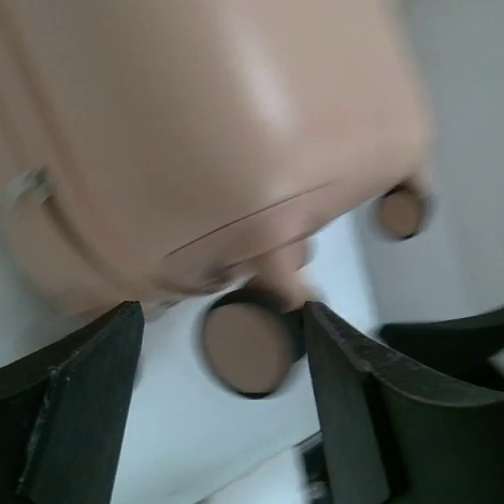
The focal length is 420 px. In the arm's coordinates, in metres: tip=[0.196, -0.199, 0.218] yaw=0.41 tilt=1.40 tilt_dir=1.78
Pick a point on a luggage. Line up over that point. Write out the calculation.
Luggage: at (218, 156)
Spot straight below the gripper: (0, 376)
Error right in the picture ~ -0.004 m
Error up in the picture ~ 0.063 m
Picture right, in the arm's axes = (cos(yaw), sin(yaw)) = (cos(0.41), sin(0.41)) = (0.917, 0.399)
Picture up, in the arm's axes = (-sin(yaw), cos(yaw)) = (-0.399, 0.917)
Move = error right * picture right + error up * picture up = -0.004 * (0.917, 0.399) + 0.063 * (-0.399, 0.917) = (-0.029, 0.056) m
Goal = tip + move = (0.196, -0.199) + (-0.029, 0.056) = (0.167, -0.143) m
Length of the move = sqrt((-0.029)**2 + 0.056**2) = 0.063 m
Already lined up (within 0.02 m)? 0.063 >= 0.02, so no
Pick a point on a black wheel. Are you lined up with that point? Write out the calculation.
Black wheel: at (252, 339)
Spot straight below the gripper: (0, 376)
Error right in the picture ~ 0.045 m
Error up in the picture ~ 0.001 m
Picture right, in the arm's axes = (cos(yaw), sin(yaw)) = (cos(0.41), sin(0.41)) = (0.917, 0.399)
Picture up, in the arm's axes = (-sin(yaw), cos(yaw)) = (-0.399, 0.917)
Move = error right * picture right + error up * picture up = 0.045 * (0.917, 0.399) + 0.001 * (-0.399, 0.917) = (0.041, 0.019) m
Goal = tip + move = (0.196, -0.199) + (0.041, 0.019) = (0.237, -0.180) m
Length of the move = sqrt(0.041**2 + 0.019**2) = 0.045 m
Lined up (within 0.02 m)? 0.045 >= 0.02, so no
